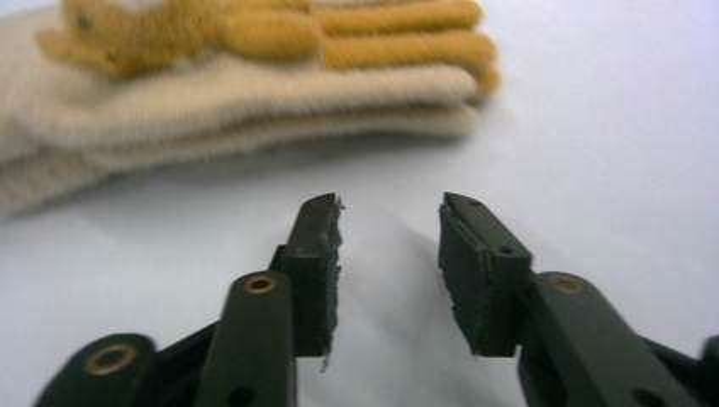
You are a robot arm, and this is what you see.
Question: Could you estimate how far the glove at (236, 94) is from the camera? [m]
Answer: 0.113 m

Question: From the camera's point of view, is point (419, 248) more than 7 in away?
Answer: no

